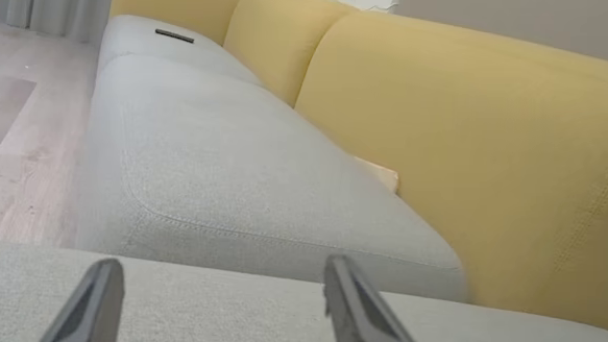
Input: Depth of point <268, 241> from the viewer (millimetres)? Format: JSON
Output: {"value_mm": 651}
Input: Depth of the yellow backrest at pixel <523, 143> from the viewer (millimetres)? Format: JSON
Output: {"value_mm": 863}
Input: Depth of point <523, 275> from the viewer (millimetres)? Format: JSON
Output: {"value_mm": 804}
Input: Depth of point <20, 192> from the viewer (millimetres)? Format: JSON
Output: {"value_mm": 1186}
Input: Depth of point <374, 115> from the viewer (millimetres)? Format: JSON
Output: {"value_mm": 1276}
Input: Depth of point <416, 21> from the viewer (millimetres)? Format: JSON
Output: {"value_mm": 1377}
